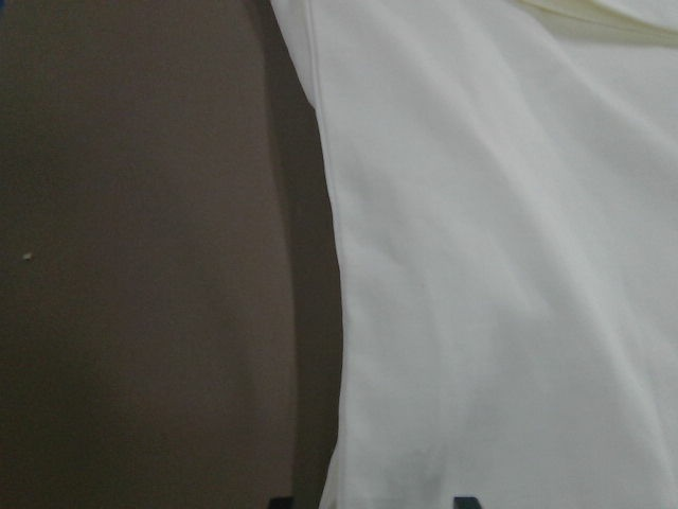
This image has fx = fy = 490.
Give me the range from the camera to pixel x=535, y=479.
1) 0.400 m
2) 0.041 m
3) 0.187 m
4) 0.087 m
Answer:
3
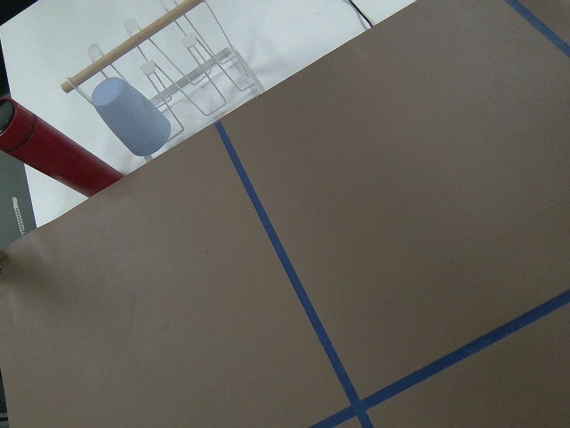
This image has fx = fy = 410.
Give me the range from the camera to pixel x=147, y=353.
1) 1.786 m
2) 0.945 m
3) 0.500 m
Answer:
3
